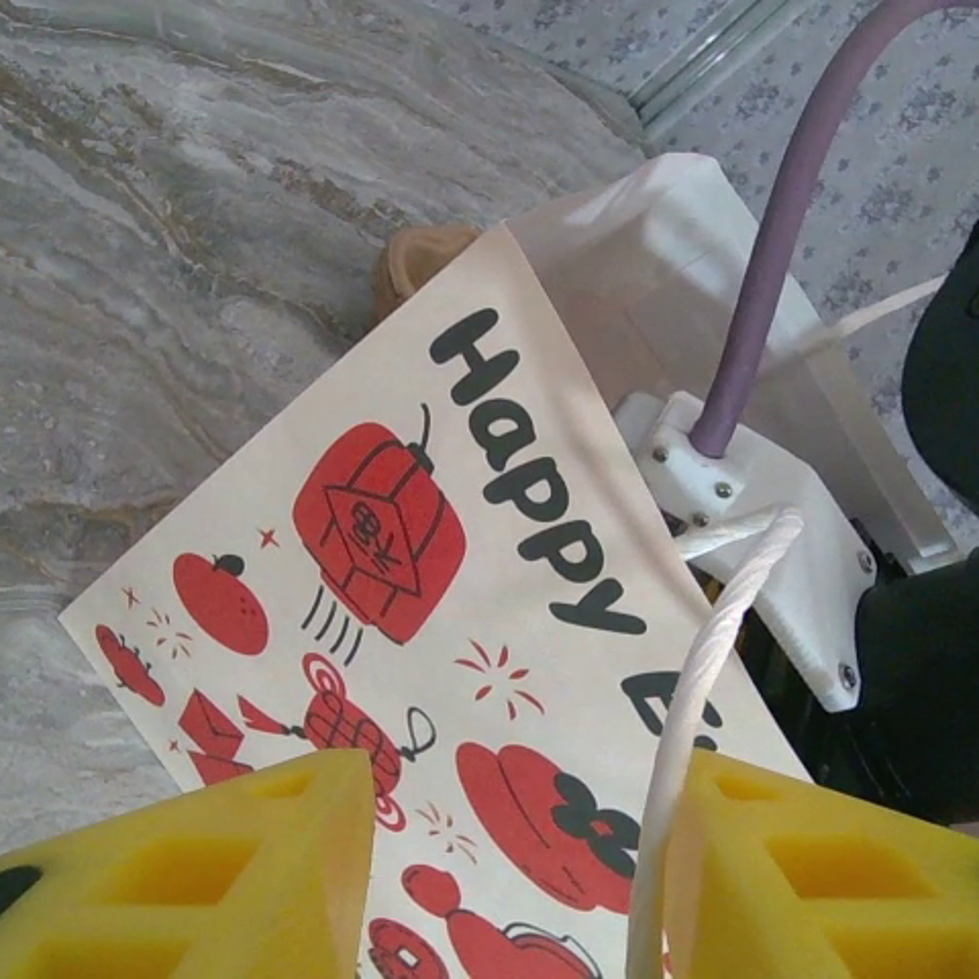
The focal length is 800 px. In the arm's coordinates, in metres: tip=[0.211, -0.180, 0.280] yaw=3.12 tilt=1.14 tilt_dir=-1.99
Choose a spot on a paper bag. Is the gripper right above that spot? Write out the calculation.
Paper bag: at (431, 576)
Spot straight below the gripper: (13, 906)
Gap right in the picture ≈ 0.033 m
Gap up in the picture ≈ 0.063 m
Picture right, in the arm's axes = (cos(yaw), sin(yaw)) = (cos(3.12), sin(3.12)) = (-1.000, 0.022)
Picture up, in the arm's axes = (-sin(yaw), cos(yaw)) = (-0.022, -1.000)
Move = gap right × picture right + gap up × picture up = 0.033 × (-1.000, 0.022) + 0.063 × (-0.022, -1.000) = (-0.034, -0.062) m
Target = tip + move = (0.211, -0.180) + (-0.034, -0.062) = (0.177, -0.242) m
Length of the move = √((-0.034)² + (-0.062)²) = 0.071 m
Lined up (within 0.02 m)? 0.071 ≥ 0.02, so no
